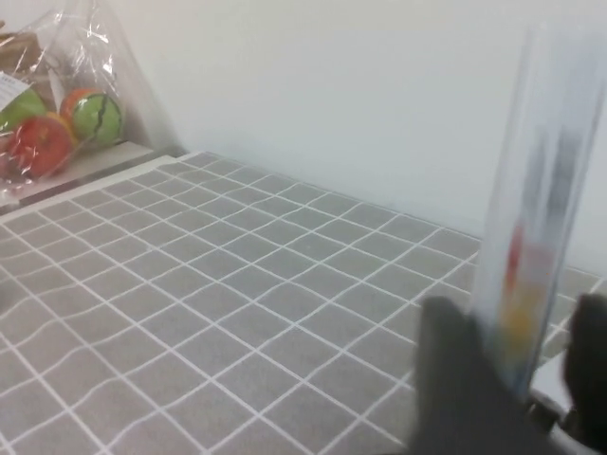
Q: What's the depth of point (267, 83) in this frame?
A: I'd estimate 0.736m.
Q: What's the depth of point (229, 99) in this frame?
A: I'd estimate 0.813m.
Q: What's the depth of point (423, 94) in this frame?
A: I'd estimate 0.565m.
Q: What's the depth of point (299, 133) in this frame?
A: I'd estimate 0.734m.
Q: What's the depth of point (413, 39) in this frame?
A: I'd estimate 0.545m.
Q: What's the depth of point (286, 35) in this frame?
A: I'd estimate 0.672m.
